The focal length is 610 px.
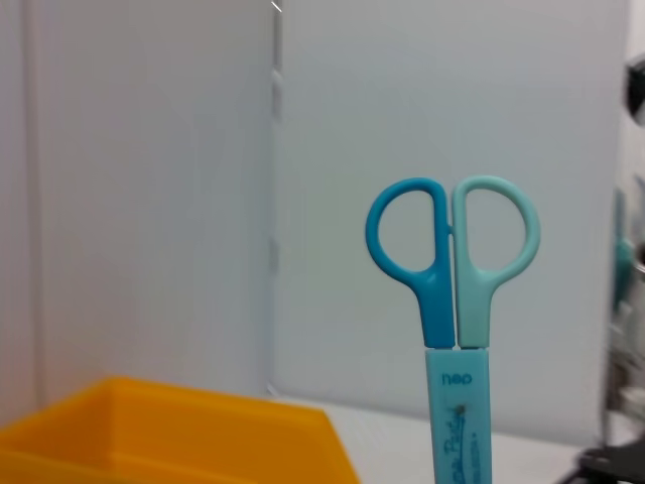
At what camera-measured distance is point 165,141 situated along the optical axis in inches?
21.42

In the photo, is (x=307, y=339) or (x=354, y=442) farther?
(x=307, y=339)

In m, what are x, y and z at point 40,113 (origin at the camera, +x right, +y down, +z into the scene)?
(-0.180, -0.086, 0.408)

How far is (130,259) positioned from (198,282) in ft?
0.38

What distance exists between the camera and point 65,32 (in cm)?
42.4

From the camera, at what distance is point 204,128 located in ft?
1.98

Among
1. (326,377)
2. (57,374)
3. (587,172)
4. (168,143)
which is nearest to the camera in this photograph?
(57,374)

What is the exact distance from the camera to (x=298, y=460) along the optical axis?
443 mm

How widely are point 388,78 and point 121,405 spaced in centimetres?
48.1

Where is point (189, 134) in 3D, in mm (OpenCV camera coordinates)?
(-118, -104, 581)

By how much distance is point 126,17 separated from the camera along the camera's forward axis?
19.02 inches

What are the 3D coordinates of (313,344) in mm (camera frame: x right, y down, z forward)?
(-2, 132, 812)

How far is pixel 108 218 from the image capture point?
47.8cm

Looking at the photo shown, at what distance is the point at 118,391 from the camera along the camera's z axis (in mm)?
484

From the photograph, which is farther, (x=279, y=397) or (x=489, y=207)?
(x=279, y=397)

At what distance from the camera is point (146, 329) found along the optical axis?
1.764ft

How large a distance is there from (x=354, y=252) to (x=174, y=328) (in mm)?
278

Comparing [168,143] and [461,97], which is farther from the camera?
[461,97]

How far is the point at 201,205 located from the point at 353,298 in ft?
0.87

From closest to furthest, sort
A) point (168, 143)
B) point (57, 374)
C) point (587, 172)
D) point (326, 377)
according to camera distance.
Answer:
point (57, 374), point (168, 143), point (587, 172), point (326, 377)

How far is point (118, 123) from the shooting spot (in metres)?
0.48

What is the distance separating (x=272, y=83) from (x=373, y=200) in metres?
0.19

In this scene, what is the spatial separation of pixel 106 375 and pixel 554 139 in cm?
52.2
